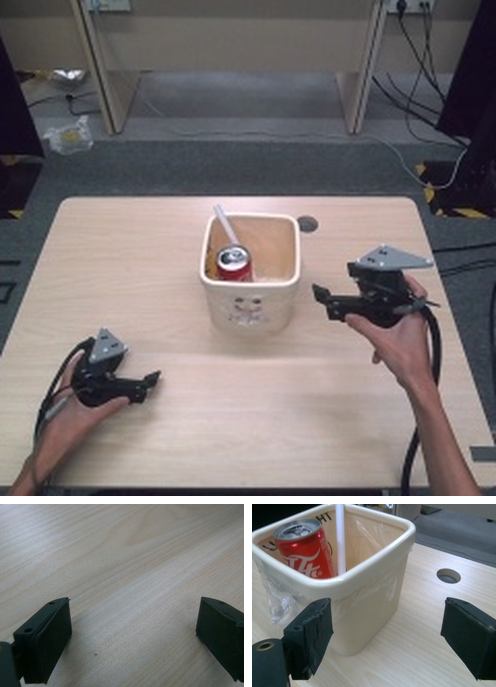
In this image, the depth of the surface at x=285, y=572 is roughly 141mm.
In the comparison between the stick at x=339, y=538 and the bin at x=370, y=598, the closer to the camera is the bin.
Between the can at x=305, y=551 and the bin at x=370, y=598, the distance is 89mm.
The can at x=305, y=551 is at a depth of 181mm.
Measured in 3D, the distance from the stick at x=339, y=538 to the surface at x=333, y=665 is 182mm.
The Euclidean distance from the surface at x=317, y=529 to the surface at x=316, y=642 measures 147mm.
